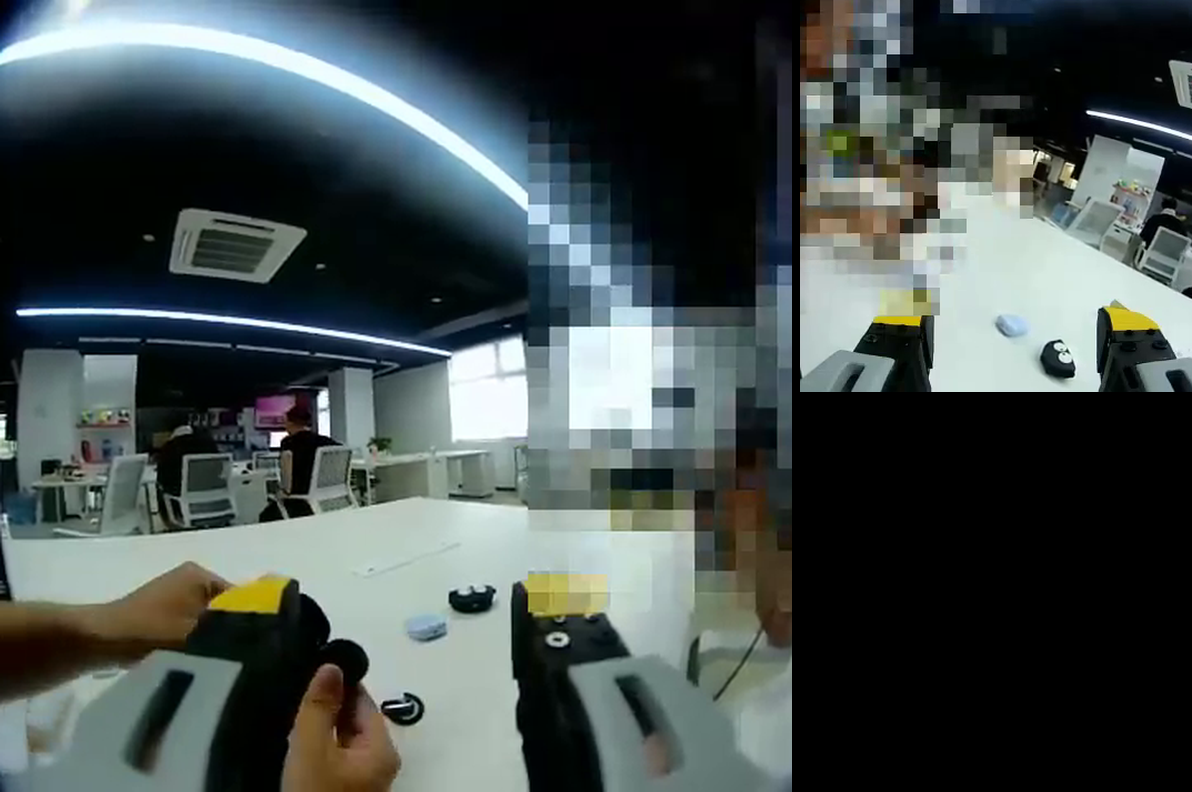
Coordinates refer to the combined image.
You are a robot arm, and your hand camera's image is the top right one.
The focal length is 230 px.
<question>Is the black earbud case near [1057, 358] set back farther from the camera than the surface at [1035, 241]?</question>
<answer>nope</answer>
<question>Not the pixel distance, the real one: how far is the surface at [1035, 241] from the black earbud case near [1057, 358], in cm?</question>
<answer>Just about 66.6 centimetres.</answer>
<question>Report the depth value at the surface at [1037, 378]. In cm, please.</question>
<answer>Looks like 25.6 centimetres.</answer>
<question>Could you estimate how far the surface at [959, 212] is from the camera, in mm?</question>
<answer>It's roughly 961 millimetres from the lens.</answer>
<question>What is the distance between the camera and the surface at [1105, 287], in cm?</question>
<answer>It's 64.3 centimetres away.</answer>
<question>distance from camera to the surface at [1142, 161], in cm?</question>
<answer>Maybe 345.1 centimetres.</answer>
